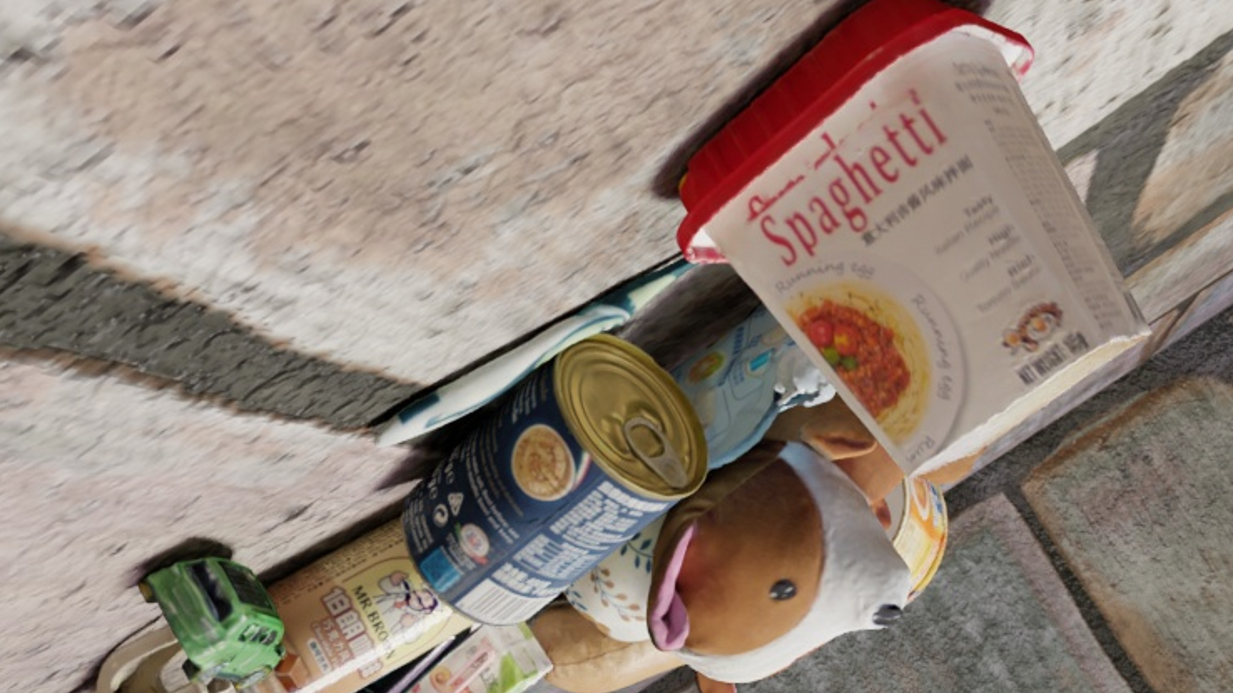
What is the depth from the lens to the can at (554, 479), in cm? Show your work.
Edge pixels: (422, 578), (676, 384)
Actual span across the line of sight ≈ 12.9 cm
Span in the image = sqrt((676 - 422)^2 + (578 - 384)^2) = 320 px
Focal length ≈ 1530 px
Distance = focal length * actual span / span in the image = 1530 * 12.9 / 320 = 61.7 cm
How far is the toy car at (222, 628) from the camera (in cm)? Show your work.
Edge pixels: (188, 559), (255, 680)
Actual span across the line of sight ≈ 5.2 cm
Span in the image = sqrt((255 - 188)^2 + (680 - 559)^2) = 138 px
Distance = focal length * actual span / span in the image = 1530 * 5.2 / 138 = 57.7 cm
